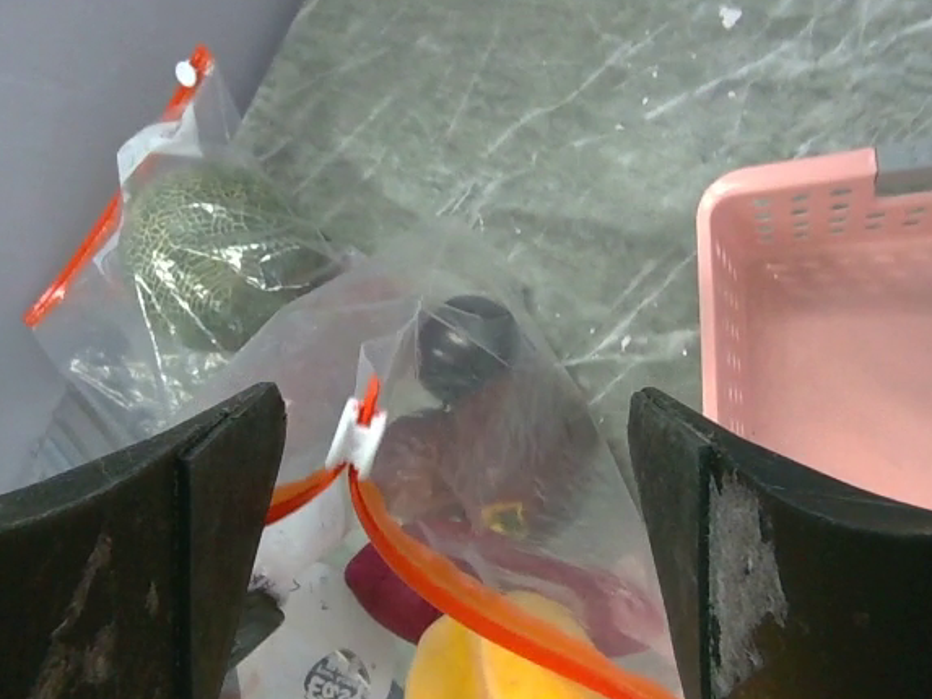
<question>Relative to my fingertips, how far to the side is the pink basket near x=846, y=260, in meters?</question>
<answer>0.179 to the right</answer>
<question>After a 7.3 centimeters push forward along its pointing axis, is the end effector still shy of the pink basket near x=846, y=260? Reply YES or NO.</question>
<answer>YES</answer>
